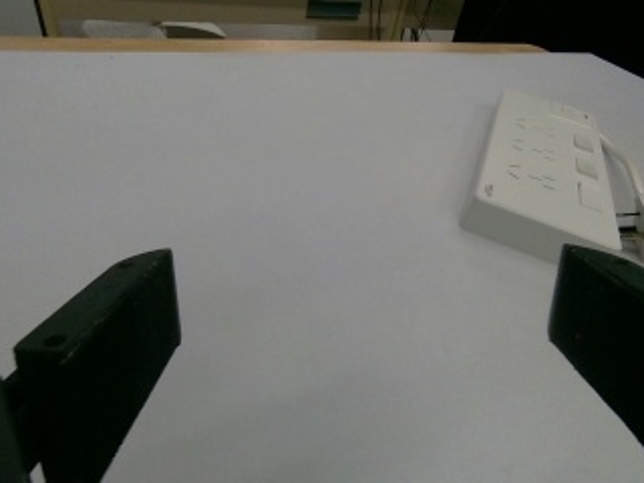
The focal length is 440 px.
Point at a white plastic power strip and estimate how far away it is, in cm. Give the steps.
Location: (538, 206)
Endpoints: (483, 157), (611, 200)
Size in the image = √((611 - 483)² + (200 - 157)²) = 135 px
Real size ≈ 8.5 cm
Distance from the camera = focal length × real size / size in the image = 440 × 8.5 / 135 = 27.7 cm
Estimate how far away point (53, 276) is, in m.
0.198
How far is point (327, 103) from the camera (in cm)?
38.1
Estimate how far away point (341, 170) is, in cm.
30.3
